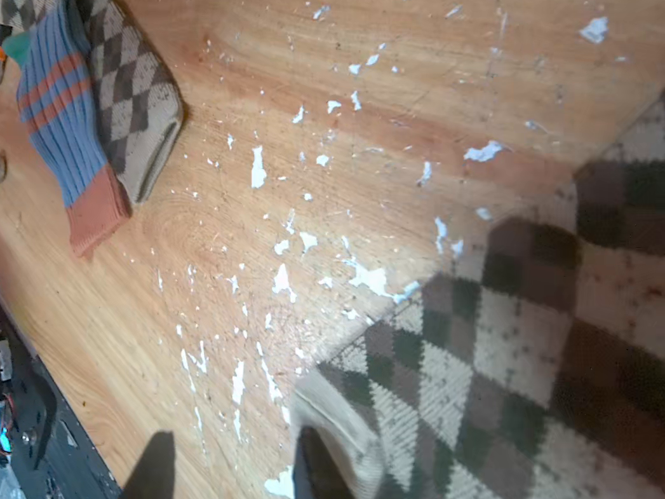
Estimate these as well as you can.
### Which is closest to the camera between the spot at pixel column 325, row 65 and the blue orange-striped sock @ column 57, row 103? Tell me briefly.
Looks like the spot at pixel column 325, row 65.

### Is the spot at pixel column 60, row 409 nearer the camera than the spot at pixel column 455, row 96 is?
No.

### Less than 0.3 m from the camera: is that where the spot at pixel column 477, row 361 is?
Yes.

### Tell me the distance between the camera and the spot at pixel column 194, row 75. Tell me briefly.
Roughly 0.236 m from the viewpoint.

